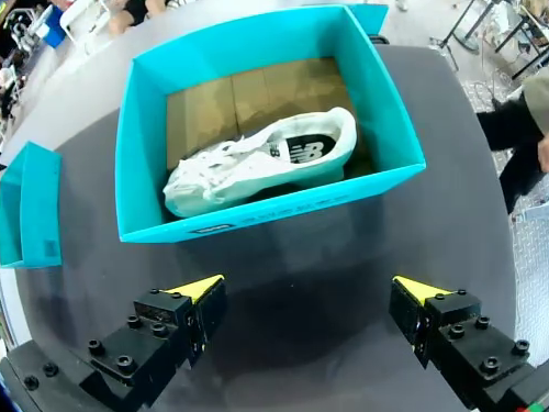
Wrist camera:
- Of the two, the point at (x=366, y=270) and the white shoe at pixel (x=259, y=163), which is closest to the camera?
= white shoe at pixel (x=259, y=163)
- The point at (x=256, y=240) closer than the point at (x=210, y=187)?
= no
- When you look at this photo, can you tell me which of the two, the point at (x=220, y=84) or the point at (x=191, y=42), is positioned farther away from the camera that took it?
= point at (x=220, y=84)
- The point at (x=416, y=64) — depth in millimeters?
= 381
- How far is the point at (x=452, y=222) from where the picture was taken in millimeters?
= 330
- From the white shoe at pixel (x=259, y=163), how far is the point at (x=452, y=222) in millimeters?
= 356
